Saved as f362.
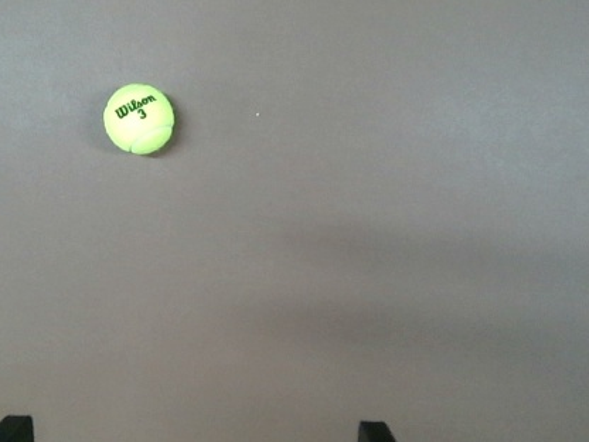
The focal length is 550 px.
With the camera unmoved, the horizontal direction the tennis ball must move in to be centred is right.
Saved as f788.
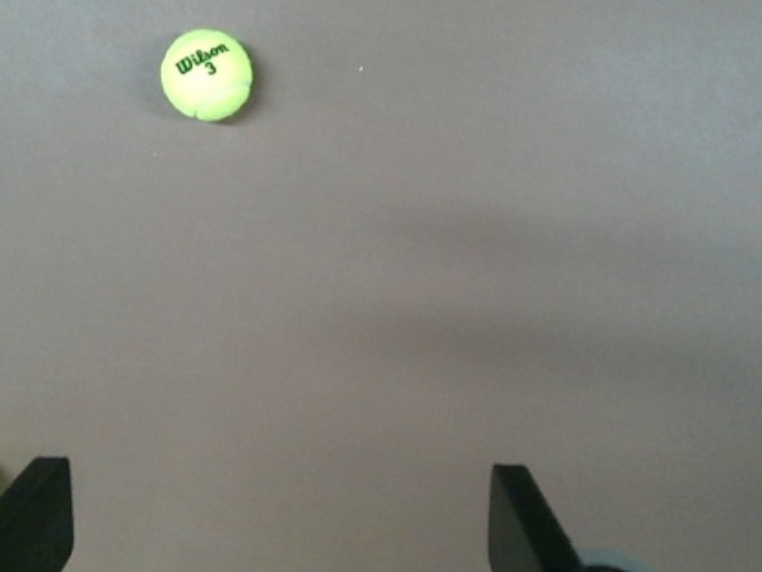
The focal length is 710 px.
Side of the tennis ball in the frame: left.
